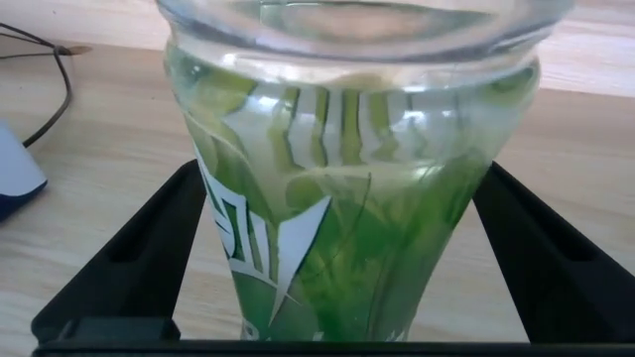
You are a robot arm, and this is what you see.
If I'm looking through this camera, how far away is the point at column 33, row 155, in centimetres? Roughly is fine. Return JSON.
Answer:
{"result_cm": 29}
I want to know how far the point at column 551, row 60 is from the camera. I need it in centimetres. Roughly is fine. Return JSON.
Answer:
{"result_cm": 39}
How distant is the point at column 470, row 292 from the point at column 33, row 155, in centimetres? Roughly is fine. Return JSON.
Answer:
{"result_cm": 37}
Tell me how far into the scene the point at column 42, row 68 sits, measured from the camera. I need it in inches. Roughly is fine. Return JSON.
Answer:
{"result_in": 17}
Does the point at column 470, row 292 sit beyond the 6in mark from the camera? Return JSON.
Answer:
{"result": true}
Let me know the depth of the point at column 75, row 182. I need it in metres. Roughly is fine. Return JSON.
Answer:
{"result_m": 0.26}
